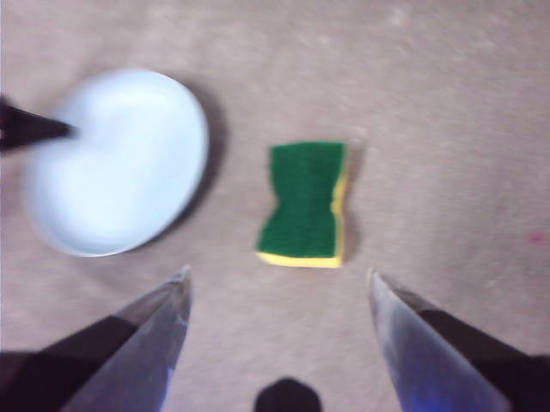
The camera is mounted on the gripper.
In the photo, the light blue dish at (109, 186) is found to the left of the gripper.
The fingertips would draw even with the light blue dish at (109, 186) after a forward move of 28 centimetres.
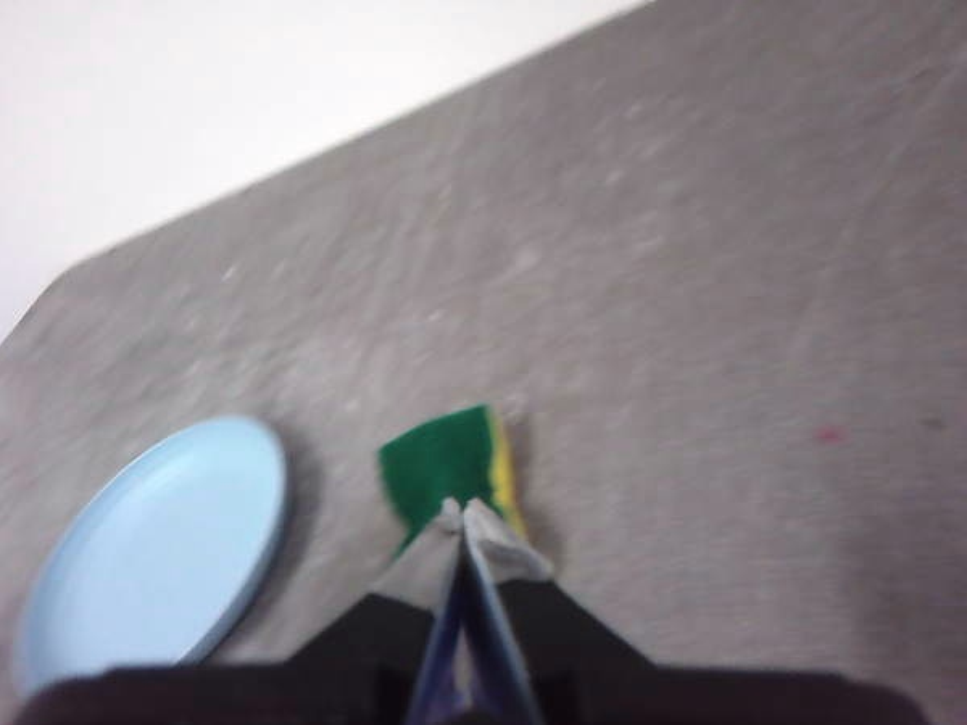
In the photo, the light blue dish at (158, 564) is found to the left of the gripper.
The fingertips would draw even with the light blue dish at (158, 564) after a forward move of 27 centimetres.
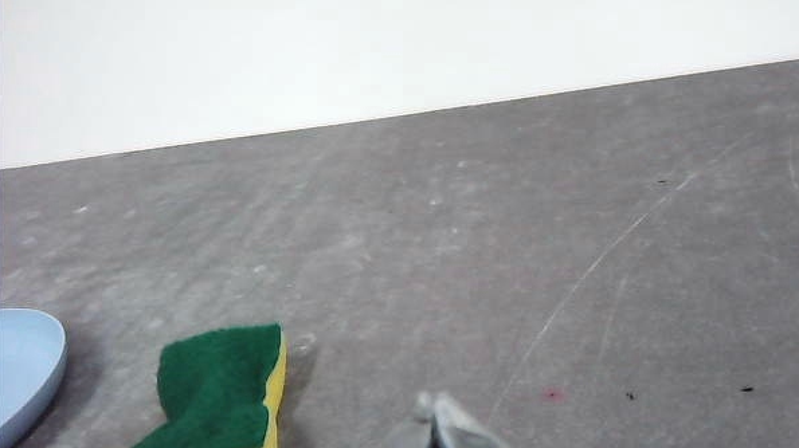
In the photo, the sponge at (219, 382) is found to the left of the gripper.
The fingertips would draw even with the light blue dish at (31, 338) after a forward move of 25 centimetres.
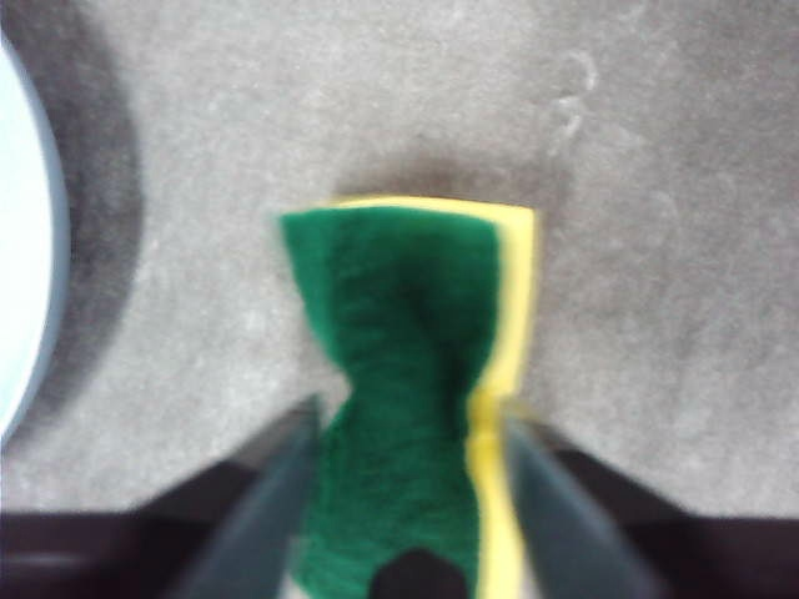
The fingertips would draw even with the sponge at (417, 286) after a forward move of 2 centimetres.
